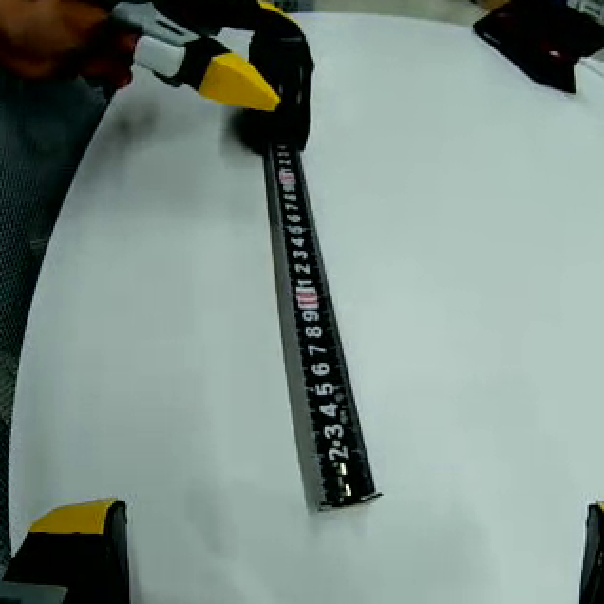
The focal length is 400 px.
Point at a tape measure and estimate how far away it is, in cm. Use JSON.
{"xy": [323, 403], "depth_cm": 17.5}
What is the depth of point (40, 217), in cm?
24.3
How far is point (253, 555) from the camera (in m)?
0.145
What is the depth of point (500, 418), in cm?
18.9
